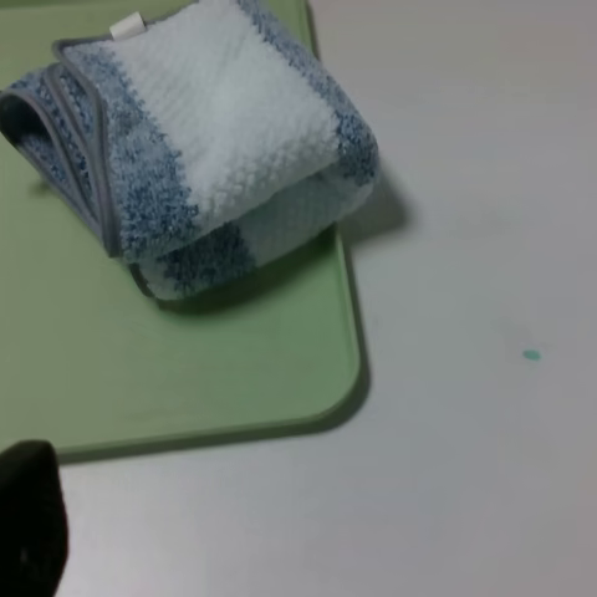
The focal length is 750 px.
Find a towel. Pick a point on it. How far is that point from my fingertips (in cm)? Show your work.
Where the fingertips would meet: pixel (365, 486), depth ≈ 12.4 cm
Towel: pixel (198, 137), depth ≈ 40.5 cm
Forward = object depth - fingertip depth = 40.5 - 12.4 = 28.1 cm
Right of the fingertips ≈ -8.2 cm
Down from the fingertips ≈ -11.9 cm
Total distance = √(forward² + right² + down²) = √(28.1² + (-8.2)² + (-11.9)²) = 31.6 cm
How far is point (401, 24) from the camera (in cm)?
56.2
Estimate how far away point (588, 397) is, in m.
0.395
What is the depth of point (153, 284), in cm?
40.2
